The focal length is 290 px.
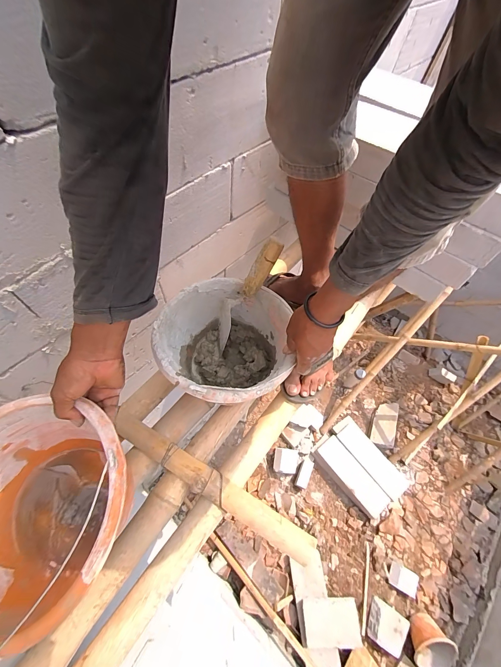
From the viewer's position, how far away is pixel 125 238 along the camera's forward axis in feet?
0.985

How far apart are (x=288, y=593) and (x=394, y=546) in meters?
0.906

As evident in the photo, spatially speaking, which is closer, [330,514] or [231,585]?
[231,585]

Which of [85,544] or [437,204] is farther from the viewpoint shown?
[85,544]

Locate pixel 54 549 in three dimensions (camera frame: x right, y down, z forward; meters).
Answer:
(-0.284, 0.312, 0.414)

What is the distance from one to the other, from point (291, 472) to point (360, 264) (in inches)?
98.37

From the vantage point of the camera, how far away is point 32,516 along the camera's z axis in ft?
1.424

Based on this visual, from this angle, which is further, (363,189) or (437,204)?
(363,189)

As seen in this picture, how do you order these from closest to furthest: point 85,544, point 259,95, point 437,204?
point 437,204 → point 85,544 → point 259,95

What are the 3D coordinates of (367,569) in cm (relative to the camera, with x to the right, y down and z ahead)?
(81.9, 165.9, 200.5)

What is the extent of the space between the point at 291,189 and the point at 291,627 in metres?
2.610

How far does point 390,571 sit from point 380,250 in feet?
8.593

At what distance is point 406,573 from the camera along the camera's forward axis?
2073 millimetres

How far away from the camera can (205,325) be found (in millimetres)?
628

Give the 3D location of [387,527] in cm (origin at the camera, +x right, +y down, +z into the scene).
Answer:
(109.0, 153.9, 226.9)

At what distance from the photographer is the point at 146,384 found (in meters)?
0.627

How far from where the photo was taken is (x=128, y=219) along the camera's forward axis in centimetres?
29.3

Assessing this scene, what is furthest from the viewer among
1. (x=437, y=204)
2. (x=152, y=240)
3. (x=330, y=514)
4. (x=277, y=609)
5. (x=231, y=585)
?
(x=330, y=514)

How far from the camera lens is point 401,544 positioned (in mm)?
2222

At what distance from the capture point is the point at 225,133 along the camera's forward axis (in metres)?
0.712

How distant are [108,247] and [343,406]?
266.8cm

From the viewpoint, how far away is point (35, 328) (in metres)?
0.646

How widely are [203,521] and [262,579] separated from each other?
195.2 cm
